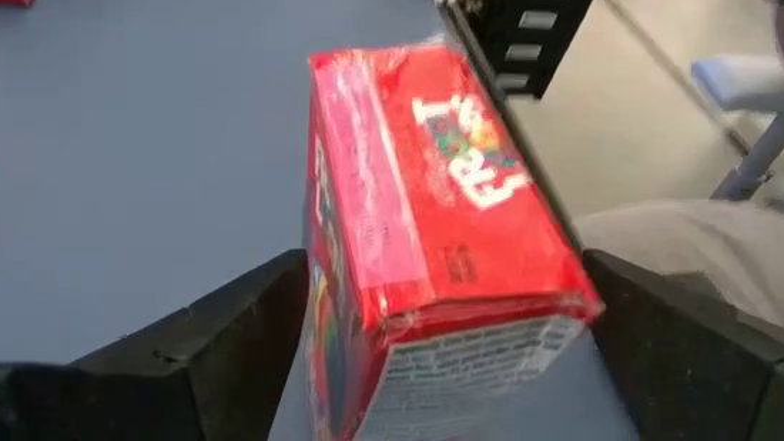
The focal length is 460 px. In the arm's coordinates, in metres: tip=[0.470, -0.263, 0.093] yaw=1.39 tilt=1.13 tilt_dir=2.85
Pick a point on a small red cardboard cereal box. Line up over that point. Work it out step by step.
Small red cardboard cereal box: at (452, 297)
Where the gripper would land: (447, 269)
Offset right in the image ~ -0.010 m
Offset up in the image ~ -0.025 m
Image right, in the arm's axes = (cos(yaw), sin(yaw)) = (cos(1.39), sin(1.39)) = (0.180, 0.984)
Image up, in the arm's axes = (-sin(yaw), cos(yaw)) = (-0.984, 0.180)
Move = offset right * image right + offset up * image up = -0.010 * (0.180, 0.984) + (-0.025) * (-0.984, 0.180) = (0.023, -0.014) m
Goal = tip + move = (0.470, -0.263) + (0.023, -0.014) = (0.493, -0.277) m
Distance to move = sqrt(0.023**2 + (-0.014)**2) = 0.027 m
Lined up before moving (within 0.02 m)? 0.027 >= 0.02, so no
